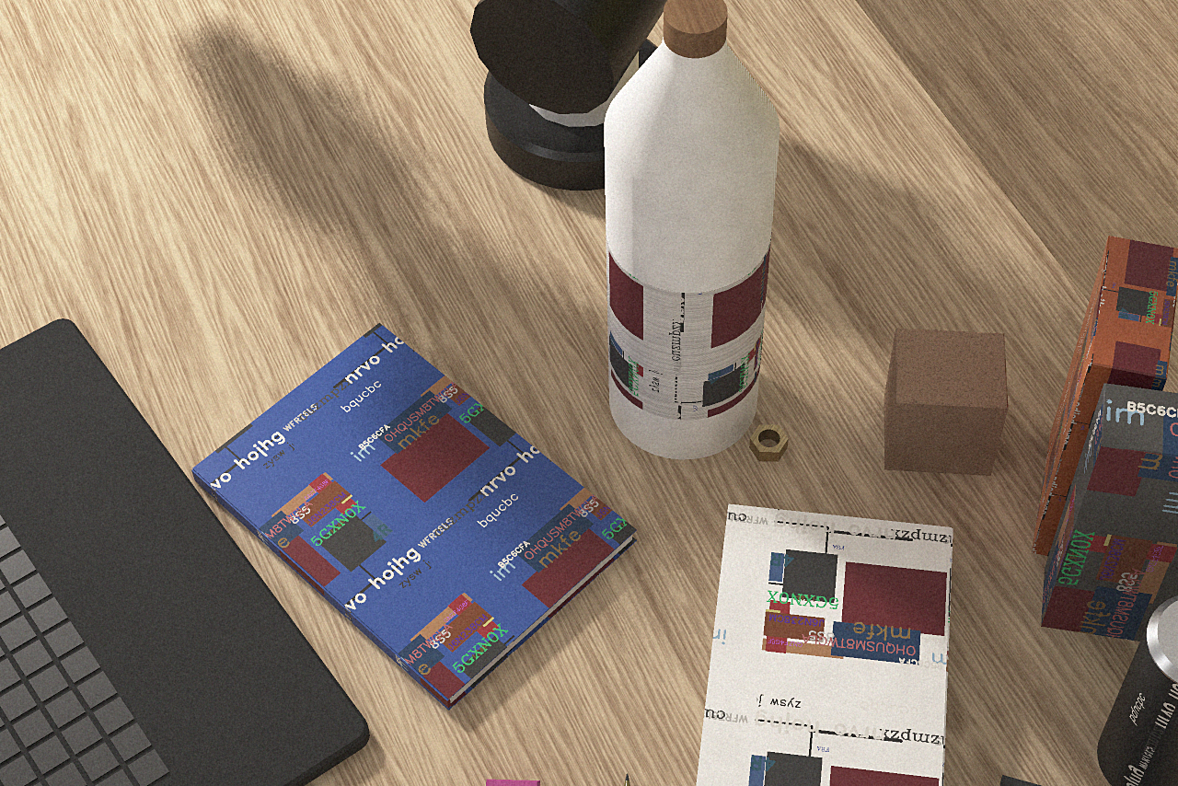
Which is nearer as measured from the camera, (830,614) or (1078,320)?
(830,614)

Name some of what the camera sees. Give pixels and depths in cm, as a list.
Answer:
- box (944, 401): 110.1 cm
- book (415, 512): 113.2 cm

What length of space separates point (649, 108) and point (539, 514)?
26.9 cm

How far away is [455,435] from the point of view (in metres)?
1.163

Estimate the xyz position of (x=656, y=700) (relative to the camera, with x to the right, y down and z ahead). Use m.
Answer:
(0.036, 0.165, 1.074)

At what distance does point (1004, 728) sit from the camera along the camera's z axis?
41.74 inches

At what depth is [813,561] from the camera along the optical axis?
1.087 m

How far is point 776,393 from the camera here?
3.907ft

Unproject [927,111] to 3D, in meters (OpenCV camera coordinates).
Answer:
(0.223, -0.186, 1.322)

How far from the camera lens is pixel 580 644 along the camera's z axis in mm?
1095

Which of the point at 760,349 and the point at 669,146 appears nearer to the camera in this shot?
the point at 669,146

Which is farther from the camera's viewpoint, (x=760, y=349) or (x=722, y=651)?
(x=760, y=349)

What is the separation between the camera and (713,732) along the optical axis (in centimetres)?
102.8

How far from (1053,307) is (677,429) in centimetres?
25.9

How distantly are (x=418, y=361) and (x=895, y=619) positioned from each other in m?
0.326

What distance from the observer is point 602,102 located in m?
1.215

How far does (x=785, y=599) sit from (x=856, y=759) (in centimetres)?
9.9

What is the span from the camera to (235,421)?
1.186 m
